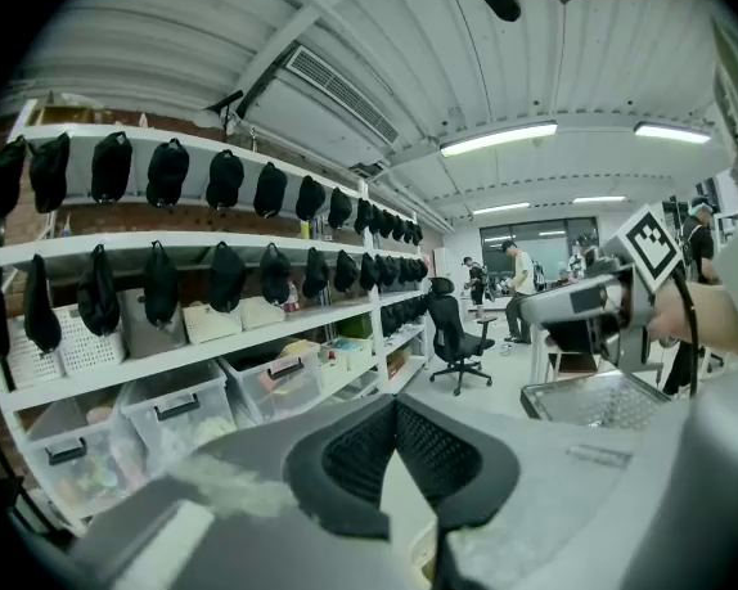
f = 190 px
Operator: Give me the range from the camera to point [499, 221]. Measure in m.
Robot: 4.02m
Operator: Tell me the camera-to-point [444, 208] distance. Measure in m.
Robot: 3.90m
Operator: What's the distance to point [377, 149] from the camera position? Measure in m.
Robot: 1.67m
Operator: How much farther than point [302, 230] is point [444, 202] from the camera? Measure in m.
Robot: 2.19m
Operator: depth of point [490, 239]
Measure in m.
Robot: 4.26m
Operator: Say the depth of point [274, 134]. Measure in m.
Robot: 1.24m
